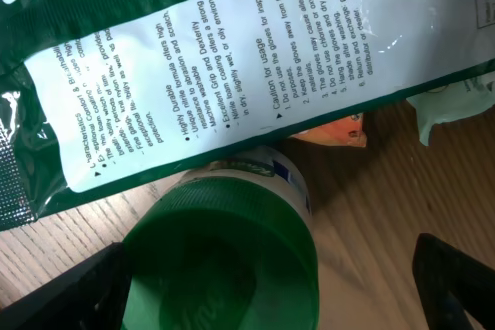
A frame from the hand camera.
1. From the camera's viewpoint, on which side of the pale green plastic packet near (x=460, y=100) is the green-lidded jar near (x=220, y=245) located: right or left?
Left
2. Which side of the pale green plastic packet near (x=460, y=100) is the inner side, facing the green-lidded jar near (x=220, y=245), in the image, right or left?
Left
